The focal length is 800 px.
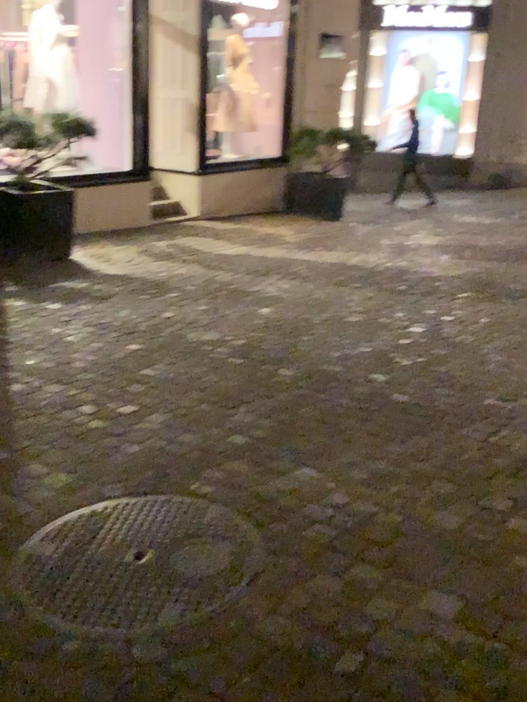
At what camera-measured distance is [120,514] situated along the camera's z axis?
8.17ft

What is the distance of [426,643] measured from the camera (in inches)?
75.5

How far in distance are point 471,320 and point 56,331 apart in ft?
7.76

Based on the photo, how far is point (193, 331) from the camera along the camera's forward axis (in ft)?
14.4

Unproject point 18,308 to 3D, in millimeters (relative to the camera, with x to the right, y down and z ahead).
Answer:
(-1445, -248, 4723)

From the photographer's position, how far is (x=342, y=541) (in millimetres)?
2351

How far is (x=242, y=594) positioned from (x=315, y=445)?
3.23 ft

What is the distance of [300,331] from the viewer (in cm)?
442

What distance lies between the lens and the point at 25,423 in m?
3.17

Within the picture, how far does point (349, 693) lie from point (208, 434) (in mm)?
1446

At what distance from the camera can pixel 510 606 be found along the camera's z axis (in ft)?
6.81

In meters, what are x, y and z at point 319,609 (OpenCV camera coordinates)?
(0.14, 0.64, 2.04)

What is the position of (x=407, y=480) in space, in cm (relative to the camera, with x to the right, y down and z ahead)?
(49, 44, 275)

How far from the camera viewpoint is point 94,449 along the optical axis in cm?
294

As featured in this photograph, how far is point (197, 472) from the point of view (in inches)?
109

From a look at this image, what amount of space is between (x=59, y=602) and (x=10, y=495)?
62 cm
